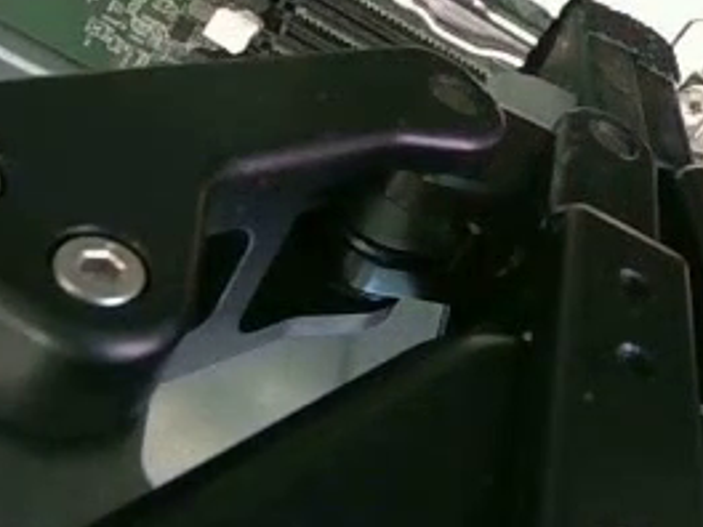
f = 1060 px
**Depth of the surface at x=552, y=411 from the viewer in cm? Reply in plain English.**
Looking through the camera, the surface at x=552, y=411 is about 7.7 centimeters away.

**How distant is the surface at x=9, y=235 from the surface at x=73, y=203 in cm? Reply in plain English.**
From the surface at x=73, y=203 to the surface at x=9, y=235 it is 0.6 centimeters.

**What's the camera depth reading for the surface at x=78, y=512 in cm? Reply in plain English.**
The scene depth at the surface at x=78, y=512 is 7.4 centimeters.

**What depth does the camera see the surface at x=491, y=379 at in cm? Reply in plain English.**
The distance between the camera and the surface at x=491, y=379 comes out to 8.7 centimeters.

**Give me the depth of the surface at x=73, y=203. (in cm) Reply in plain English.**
The range from the camera to the surface at x=73, y=203 is 8.1 centimeters.

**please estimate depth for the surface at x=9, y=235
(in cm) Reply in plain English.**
The range from the camera to the surface at x=9, y=235 is 7.6 centimeters.

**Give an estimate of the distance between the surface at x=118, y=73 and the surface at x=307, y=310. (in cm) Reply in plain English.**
The straight-line distance between the surface at x=118, y=73 and the surface at x=307, y=310 is 3.2 centimeters.

